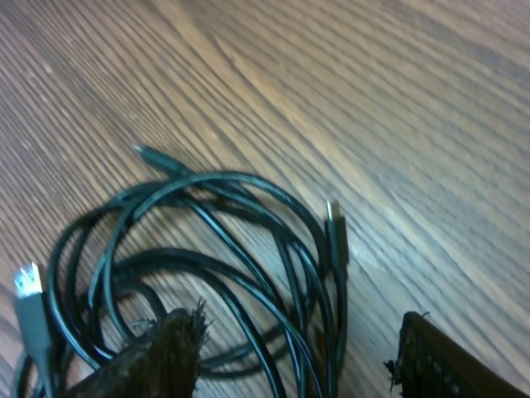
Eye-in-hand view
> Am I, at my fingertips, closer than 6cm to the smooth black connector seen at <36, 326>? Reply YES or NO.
NO.
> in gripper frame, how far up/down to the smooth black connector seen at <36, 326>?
5.0cm down.
